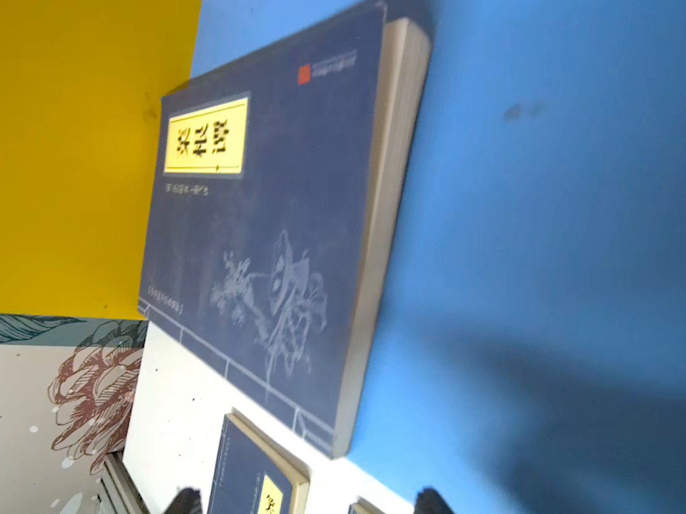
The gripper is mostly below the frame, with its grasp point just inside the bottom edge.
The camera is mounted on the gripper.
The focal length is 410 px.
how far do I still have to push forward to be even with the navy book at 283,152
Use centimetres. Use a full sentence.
The remaining forward travel before the fingers are even with the navy book at 283,152 is 10.1 centimeters.
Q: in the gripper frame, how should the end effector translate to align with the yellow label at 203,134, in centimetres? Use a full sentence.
The alignment correction needed for the yellow label at 203,134 in the gripper's own frame is 5.1 centimeters to the left and 5.5 centimeters up.
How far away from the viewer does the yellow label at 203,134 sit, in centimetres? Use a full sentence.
The distance from the camera to the yellow label at 203,134 is 21.0 centimeters.
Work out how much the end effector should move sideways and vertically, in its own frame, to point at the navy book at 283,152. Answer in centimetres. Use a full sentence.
Aligning the claw with the navy book at 283,152 in the end effector's frame takes 0.7 centimeters to the left and 5.7 centimeters up.
